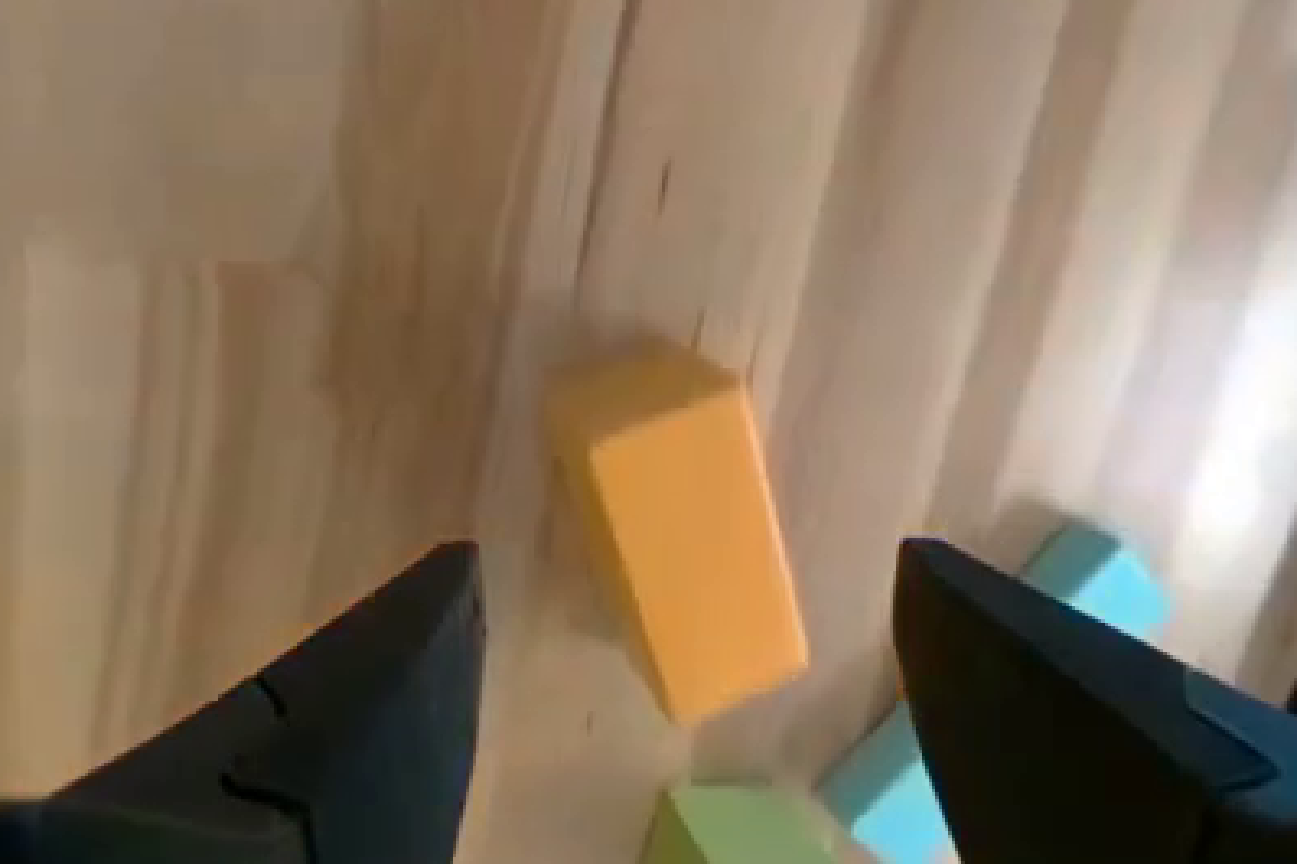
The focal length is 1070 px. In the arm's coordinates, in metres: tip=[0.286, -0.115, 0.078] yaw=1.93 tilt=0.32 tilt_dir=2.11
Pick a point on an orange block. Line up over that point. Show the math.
Orange block: at (653, 428)
Spot straight below the gripper: (502, 359)
Gap right in the image ≈ 0.018 m
Gap up in the image ≈ -0.004 m
Image right, in the arm's axes = (cos(yaw), sin(yaw)) = (cos(1.93), sin(1.93)) = (-0.352, 0.936)
Image up, in the arm's axes = (-sin(yaw), cos(yaw)) = (-0.936, -0.352)
Move = gap right * image right + gap up * image up = 0.018 * (-0.352, 0.936) + (-0.004) * (-0.936, -0.352) = (-0.003, 0.018) m
New position = tip + move = (0.286, -0.115) + (-0.003, 0.018) = (0.283, -0.097) m
Length of the move = sqrt((-0.003)^2 + 0.018^2) = 0.018 m
Lined up before moving (within 0.02 m)? 0.018 < 0.02, so yes
